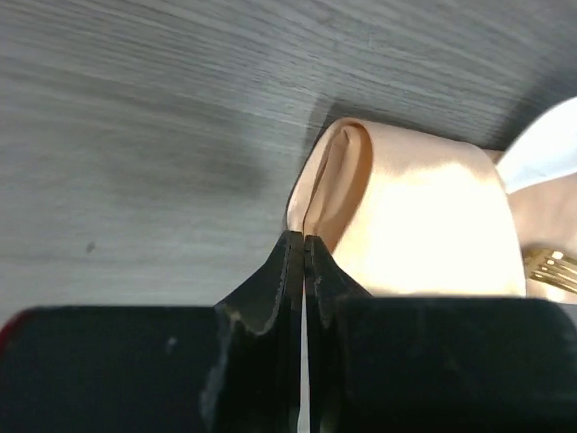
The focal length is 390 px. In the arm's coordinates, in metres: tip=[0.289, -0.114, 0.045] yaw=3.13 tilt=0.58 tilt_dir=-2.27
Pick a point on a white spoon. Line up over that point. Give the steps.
White spoon: at (553, 148)
Where the gripper would land: (277, 210)
Error right in the picture ~ 0.143 m
Error up in the picture ~ 0.018 m
Picture right, in the arm's axes = (cos(yaw), sin(yaw)) = (cos(3.13), sin(3.13)) = (-1.000, 0.012)
Picture up, in the arm's axes = (-sin(yaw), cos(yaw)) = (-0.012, -1.000)
Move = error right * picture right + error up * picture up = 0.143 * (-1.000, 0.012) + 0.018 * (-0.012, -1.000) = (-0.143, -0.016) m
New position = tip + move = (0.289, -0.114) + (-0.143, -0.016) = (0.146, -0.130) m
Distance to move = sqrt((-0.143)**2 + (-0.016)**2) = 0.144 m
Already lined up (within 0.02 m)? 0.144 >= 0.02, so no
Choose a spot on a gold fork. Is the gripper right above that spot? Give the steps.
Gold fork: at (551, 267)
Where the gripper would land: (277, 210)
Error right in the picture ~ 0.178 m
Error up in the picture ~ -0.069 m
Picture right, in the arm's axes = (cos(yaw), sin(yaw)) = (cos(3.13), sin(3.13)) = (-1.000, 0.012)
Picture up, in the arm's axes = (-sin(yaw), cos(yaw)) = (-0.012, -1.000)
Move = error right * picture right + error up * picture up = 0.178 * (-1.000, 0.012) + (-0.069) * (-0.012, -1.000) = (-0.177, 0.071) m
New position = tip + move = (0.289, -0.114) + (-0.177, 0.071) = (0.112, -0.043) m
Distance to move = sqrt((-0.177)**2 + 0.071**2) = 0.191 m
Lined up (within 0.02 m)? 0.191 >= 0.02, so no
